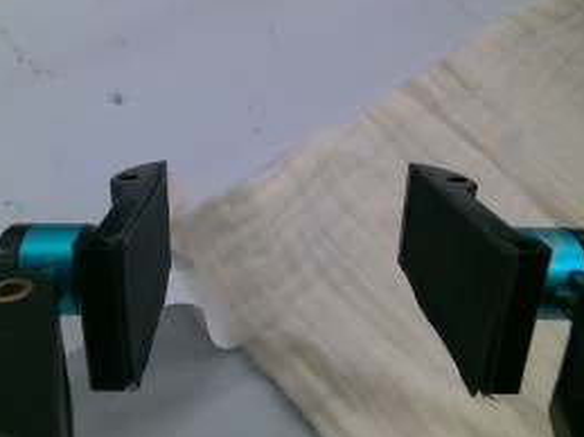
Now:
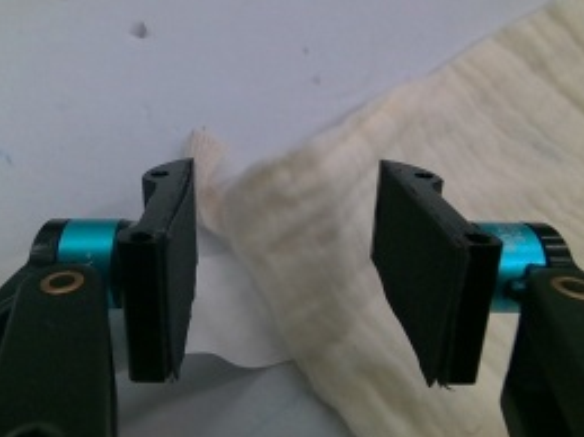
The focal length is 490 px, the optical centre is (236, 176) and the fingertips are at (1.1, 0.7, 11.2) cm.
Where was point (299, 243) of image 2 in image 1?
[240, 257]
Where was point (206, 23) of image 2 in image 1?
[167, 89]
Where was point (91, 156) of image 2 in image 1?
[82, 201]
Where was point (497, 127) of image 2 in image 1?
[400, 159]
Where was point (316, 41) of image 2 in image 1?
[256, 99]
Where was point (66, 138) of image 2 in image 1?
[62, 188]
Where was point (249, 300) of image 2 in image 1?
[205, 301]
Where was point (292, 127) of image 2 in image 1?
[237, 169]
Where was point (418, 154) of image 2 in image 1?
[335, 184]
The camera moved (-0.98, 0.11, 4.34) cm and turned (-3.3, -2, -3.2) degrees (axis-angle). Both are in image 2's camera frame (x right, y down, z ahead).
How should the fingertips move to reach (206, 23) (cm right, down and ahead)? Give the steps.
In image 1: (167, 89)
Lens distortion: small
Corrected for the turn = (167, 89) rotated by (3.3, 2, 3.2) degrees = (189, 57)
Shift in y = 57 - 23 = 34 px
Pixels from centre = 57 - 176 = -119 px
Depth = (focal length × move down - pixels from centre × move ahead) / shift = (490 × 0.11 - (-119) × 4.34) / 34 = (53.9 - (-516.46)) / 34 = 570.36 / 34 = 16.8 cm
Right of the camera = (x - centre x) × depth / focal length = (206 - 236) × 16.8 / 490 = -1.0 cm
Down from the camera = (y - centre y) × depth / focal length = (23 - 176) × 16.8 / 490 = -5.2 cm
From the fingertips = (right, down, depth) - fingertips = (-1.0, -5.2, 16.8) - (1.1, 0.7, 11.2) = (-2.1, -5.9, 5.6) cm
Between the fingers? no
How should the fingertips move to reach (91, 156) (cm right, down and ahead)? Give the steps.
In image 1: (82, 201)
Lens distortion: small
Corrected for the turn = (82, 201) rotated by (3.3, 2, 3.2) degrees = (100, 165)
Shift in x = 100 - 91 = 9 px, too small to triangulate
Depth by eye ≈ 13.4 cm
Right of the camera = (x - centre x) × depth / focal length = (91 - 236) × 13.4 / 490 = -4.0 cm
Down from the camera = (y - centre y) × depth / focal length = (156 - 176) × 13.4 / 490 = -0.5 cm
From the fingertips = (right, down, depth) - fingertips = (-4.0, -0.5, 13.4) - (1.1, 0.7, 11.2) = (-5.1, -1.2, 2.2) cm
Between the fingers? no
